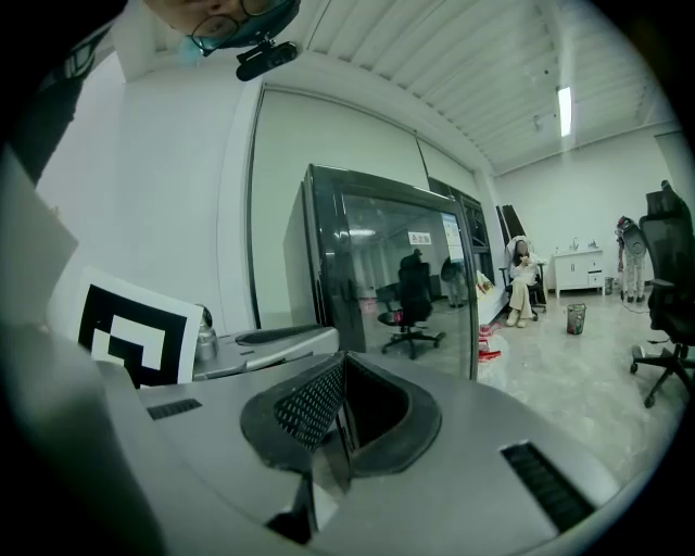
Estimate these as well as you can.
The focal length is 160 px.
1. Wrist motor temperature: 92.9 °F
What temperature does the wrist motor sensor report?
The wrist motor sensor reports 92.9 °F.
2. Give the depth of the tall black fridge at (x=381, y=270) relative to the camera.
23.3 cm
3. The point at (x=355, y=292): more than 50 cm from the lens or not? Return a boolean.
False
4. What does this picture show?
A fisheye view over a grey gripper in a white room, with a dark glass-fronted cabinet, a black-and-white square marker, office chairs, a seated person in the background and part of a face with glasses at the top.
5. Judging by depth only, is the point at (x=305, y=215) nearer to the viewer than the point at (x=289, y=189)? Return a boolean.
True
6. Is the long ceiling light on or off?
It is on.
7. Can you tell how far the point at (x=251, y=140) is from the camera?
80.5 cm
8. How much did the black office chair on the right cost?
The photo can't show what the chair cost, so I can't tell.
